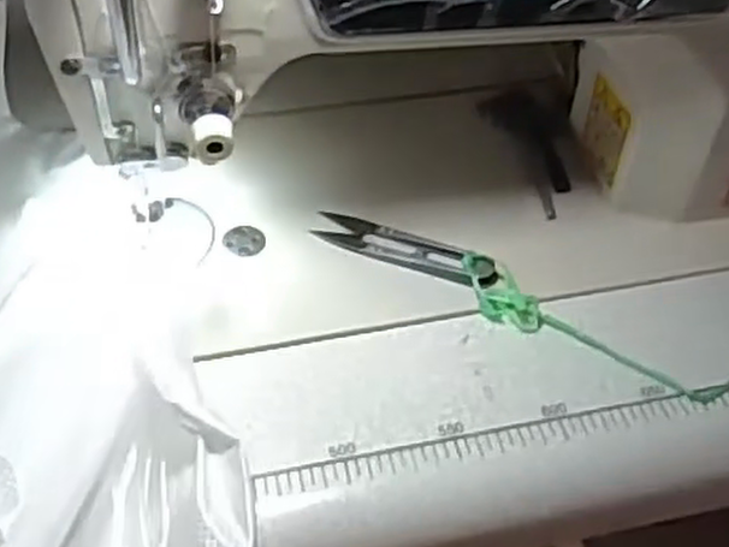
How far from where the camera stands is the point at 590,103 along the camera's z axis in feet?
1.710

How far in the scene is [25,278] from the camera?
0.441 meters

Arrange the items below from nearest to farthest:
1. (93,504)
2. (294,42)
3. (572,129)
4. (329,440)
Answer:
(93,504), (294,42), (329,440), (572,129)

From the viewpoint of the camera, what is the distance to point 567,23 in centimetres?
39.2

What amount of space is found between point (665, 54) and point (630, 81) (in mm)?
24

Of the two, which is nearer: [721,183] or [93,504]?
[93,504]

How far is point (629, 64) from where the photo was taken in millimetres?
473

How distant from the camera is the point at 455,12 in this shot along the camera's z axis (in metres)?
0.377

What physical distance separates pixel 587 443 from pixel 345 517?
113mm

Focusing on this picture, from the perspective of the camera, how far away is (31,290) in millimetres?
437

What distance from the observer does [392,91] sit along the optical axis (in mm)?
578

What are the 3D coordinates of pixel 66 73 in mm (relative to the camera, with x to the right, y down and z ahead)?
(-120, -81, 365)

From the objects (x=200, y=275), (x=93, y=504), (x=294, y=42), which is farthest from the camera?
(x=200, y=275)

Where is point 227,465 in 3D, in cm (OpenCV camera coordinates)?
(-5.2, 7.3, 36.2)

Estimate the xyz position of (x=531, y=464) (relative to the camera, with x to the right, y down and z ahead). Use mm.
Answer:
(74, 83, 417)

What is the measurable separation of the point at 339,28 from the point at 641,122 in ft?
0.633

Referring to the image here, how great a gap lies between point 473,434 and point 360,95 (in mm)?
243

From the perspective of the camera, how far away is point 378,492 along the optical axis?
0.407 metres

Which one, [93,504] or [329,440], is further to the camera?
[329,440]

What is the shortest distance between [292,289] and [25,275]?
5.10 inches

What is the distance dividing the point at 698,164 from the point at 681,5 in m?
0.113

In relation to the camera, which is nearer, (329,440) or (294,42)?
(294,42)

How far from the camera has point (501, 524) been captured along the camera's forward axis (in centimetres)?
41.1
